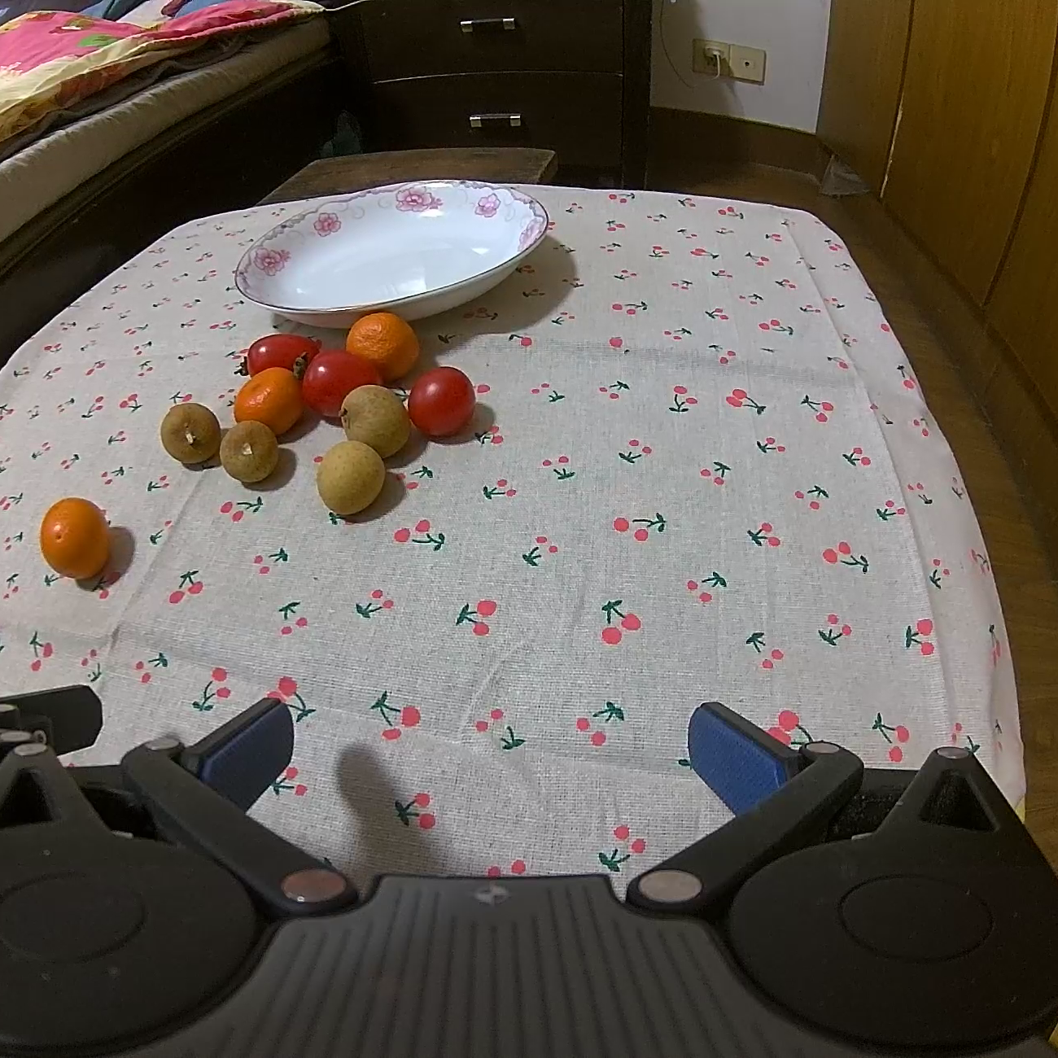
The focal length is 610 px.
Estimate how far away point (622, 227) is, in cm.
36.3
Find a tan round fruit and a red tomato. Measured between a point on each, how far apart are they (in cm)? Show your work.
Tan round fruit: pixel (351, 472), depth: about 21.9 cm
Red tomato: pixel (442, 402), depth: about 23.9 cm
Gap in the image plane: about 4.5 cm
Depth gap = 23.9 - 21.9 = 2.0 cm
Total distance = sqrt(gap in the image plane^2 + depth gap^2) = sqrt(4.5^2 + 2.0^2) = 4.9 cm
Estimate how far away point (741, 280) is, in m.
0.31
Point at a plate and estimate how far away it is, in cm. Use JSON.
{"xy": [414, 251], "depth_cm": 35.0}
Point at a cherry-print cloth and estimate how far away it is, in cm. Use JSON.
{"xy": [699, 490], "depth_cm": 22.5}
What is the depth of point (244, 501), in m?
0.24
